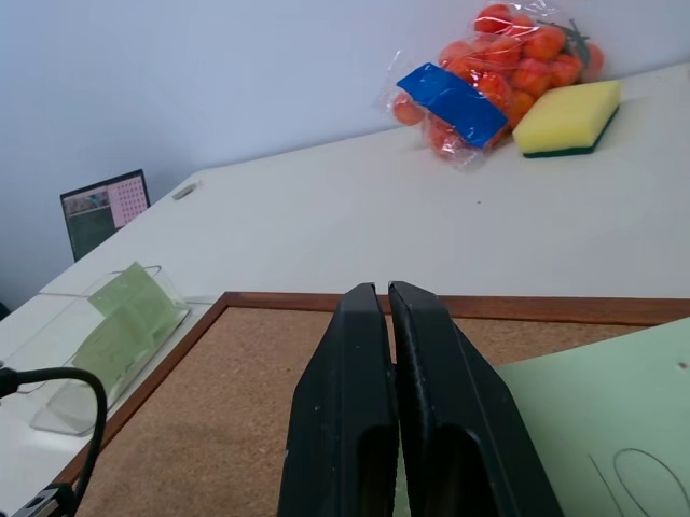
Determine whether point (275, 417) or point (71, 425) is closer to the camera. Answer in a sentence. Out of point (275, 417) and point (71, 425), closest to the camera is point (275, 417).
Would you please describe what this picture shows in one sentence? A black gripper is over a wood-framed cork board with green paper on it, on a white surface that also holds a clear bag of round red fruit, a yellow and green sponge, and a clear tray with green notes.
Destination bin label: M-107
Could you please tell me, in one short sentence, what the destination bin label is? The destination bin label is M-107.
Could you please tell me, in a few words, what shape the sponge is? A rectangular block
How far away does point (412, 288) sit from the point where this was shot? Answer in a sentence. The depth of point (412, 288) is 9.3 cm.
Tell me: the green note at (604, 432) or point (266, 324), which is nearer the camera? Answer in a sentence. Of the green note at (604, 432) and point (266, 324), the lower depth value goes to the green note at (604, 432).
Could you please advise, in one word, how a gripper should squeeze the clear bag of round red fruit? Gently
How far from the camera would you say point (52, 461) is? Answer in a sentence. The estimated depth of point (52, 461) from the camera is 30.9 cm.
